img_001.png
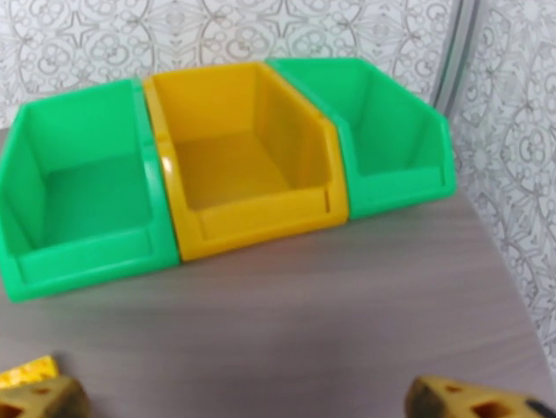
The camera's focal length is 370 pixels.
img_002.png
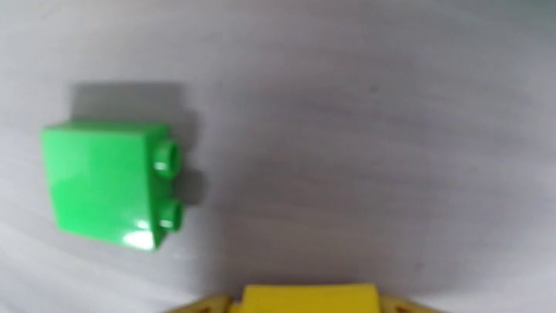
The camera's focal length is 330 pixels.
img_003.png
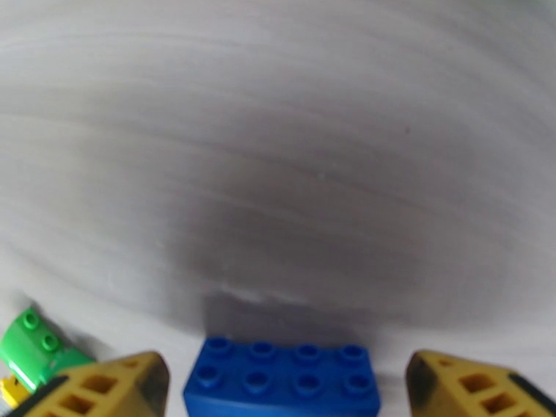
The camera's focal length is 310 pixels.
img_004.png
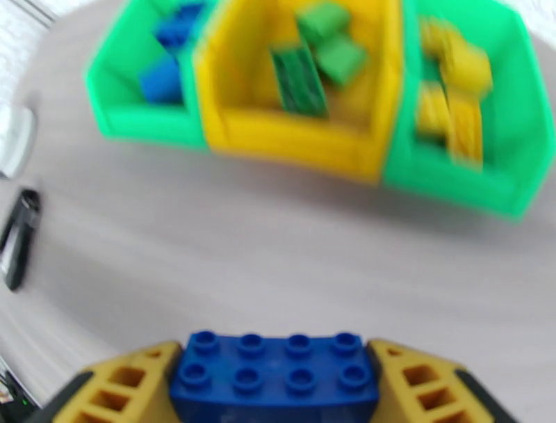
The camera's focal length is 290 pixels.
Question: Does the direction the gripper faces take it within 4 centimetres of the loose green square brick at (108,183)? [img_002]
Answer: no

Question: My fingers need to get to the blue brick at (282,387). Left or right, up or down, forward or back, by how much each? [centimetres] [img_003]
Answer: 0.5 centimetres to the left, 0.2 centimetres down and 0.5 centimetres back

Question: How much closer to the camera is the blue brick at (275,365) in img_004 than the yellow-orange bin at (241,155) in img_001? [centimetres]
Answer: 28.0 centimetres

